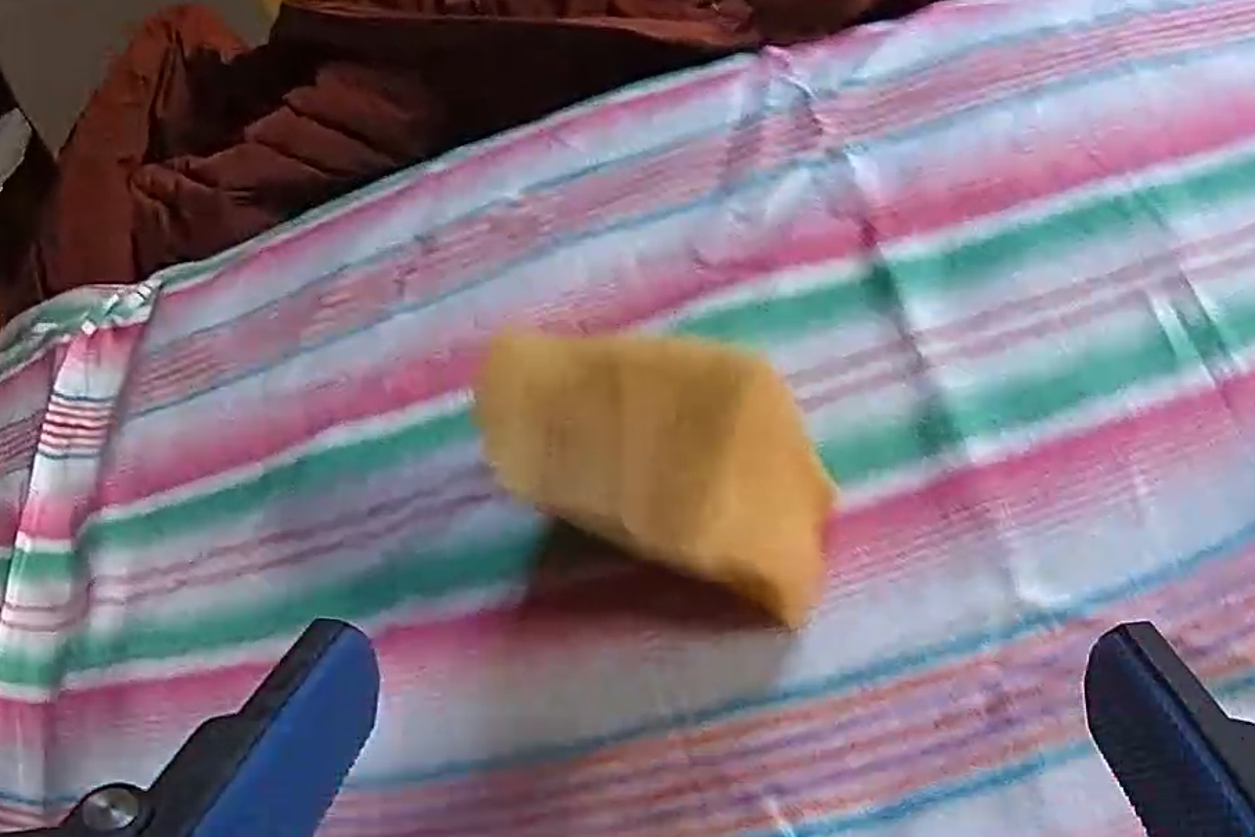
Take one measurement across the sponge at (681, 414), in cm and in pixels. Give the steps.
True span ~ 4.2 cm
Edges: (618, 550), (716, 340)
Span in the image = sqrt((716 - 618)**2 + (550 - 340)**2) = 232 px
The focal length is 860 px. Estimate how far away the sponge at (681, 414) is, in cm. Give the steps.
Depth = focal length * true span / span in the image = 860 * 4.2 / 232 = 15.6 cm
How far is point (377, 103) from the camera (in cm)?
38.3
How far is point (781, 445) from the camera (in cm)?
16.1
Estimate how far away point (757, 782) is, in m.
0.17
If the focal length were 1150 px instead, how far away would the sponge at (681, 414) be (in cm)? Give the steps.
Depth = focal length * true span / span in the image = 1150 * 4.2 / 232 = 20.8 cm
